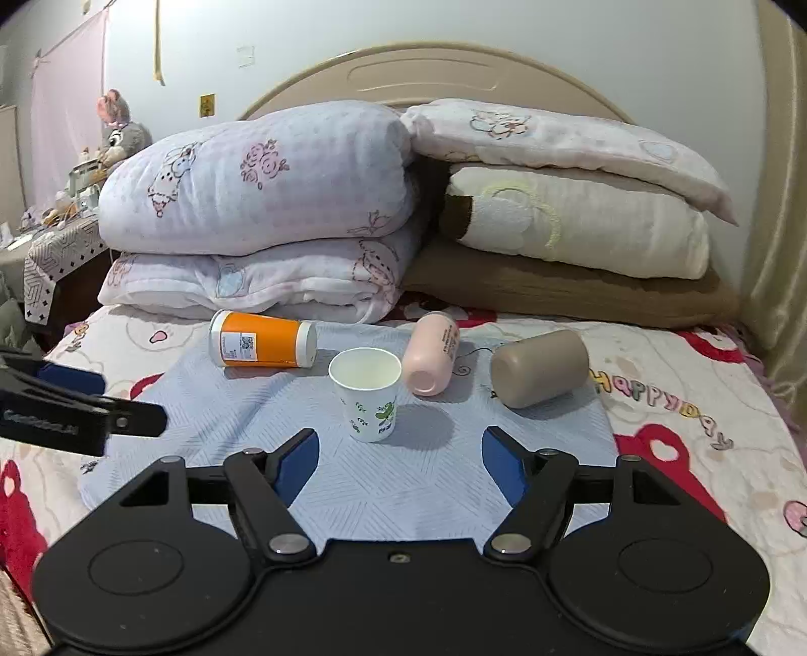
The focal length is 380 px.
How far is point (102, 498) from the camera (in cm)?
29.7
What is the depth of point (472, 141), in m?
0.53
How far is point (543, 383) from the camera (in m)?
0.39
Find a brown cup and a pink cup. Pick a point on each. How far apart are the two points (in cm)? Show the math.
Brown cup: pixel (540, 368), depth ≈ 39.1 cm
Pink cup: pixel (431, 359), depth ≈ 42.5 cm
Difference in the image plane ≈ 11.8 cm
Depth difference = 42.5 − 39.1 = 3.4 cm
Straight-line distance = √(difference in the image plane² + depth difference²) = √(11.8² + 3.4²) = 12.3 cm
